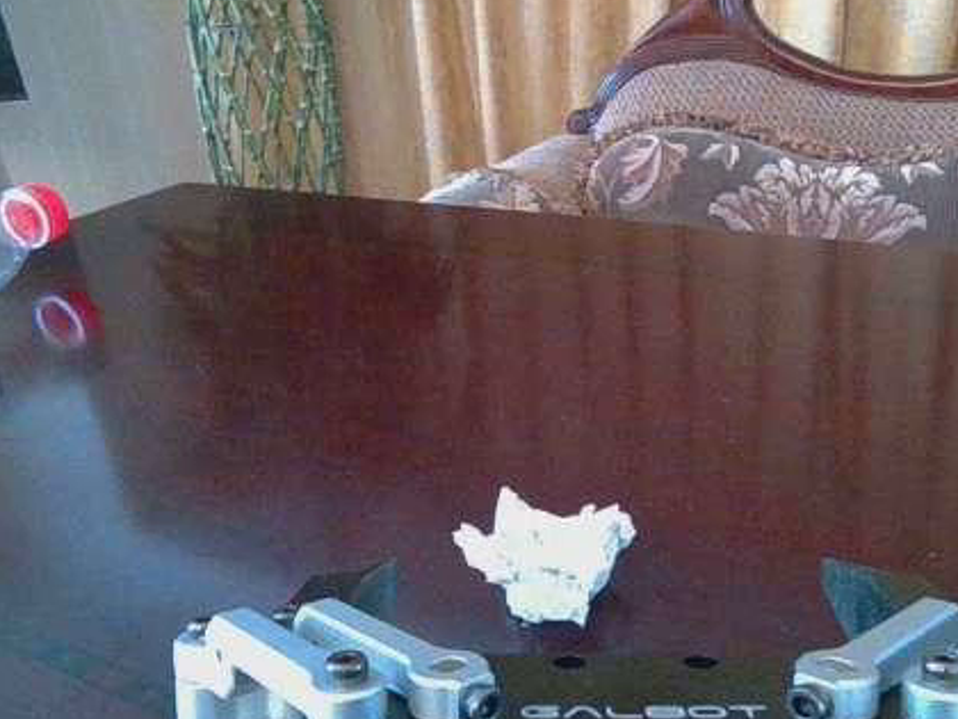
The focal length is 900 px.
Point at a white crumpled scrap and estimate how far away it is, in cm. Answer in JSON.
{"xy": [546, 553], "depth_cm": 22.5}
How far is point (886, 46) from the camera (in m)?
1.996
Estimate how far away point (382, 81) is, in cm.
257.1
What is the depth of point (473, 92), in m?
2.447
